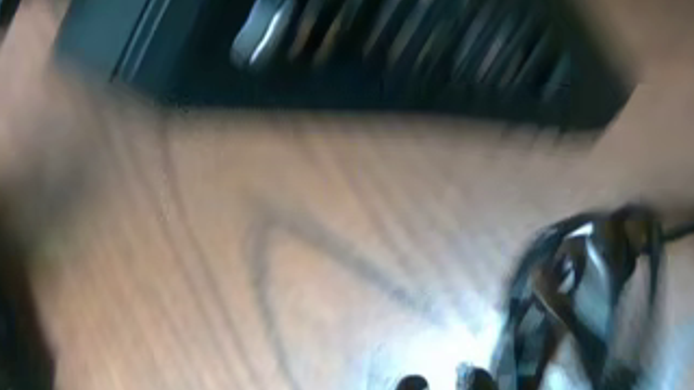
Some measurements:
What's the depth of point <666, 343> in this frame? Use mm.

218 millimeters

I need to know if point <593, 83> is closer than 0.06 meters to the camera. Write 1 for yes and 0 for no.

0

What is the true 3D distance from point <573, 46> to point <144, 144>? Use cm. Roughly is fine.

32 centimeters

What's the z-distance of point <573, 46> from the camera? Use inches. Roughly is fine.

5 inches

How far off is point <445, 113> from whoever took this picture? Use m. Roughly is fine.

0.12 meters

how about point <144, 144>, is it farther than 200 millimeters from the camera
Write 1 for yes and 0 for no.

1

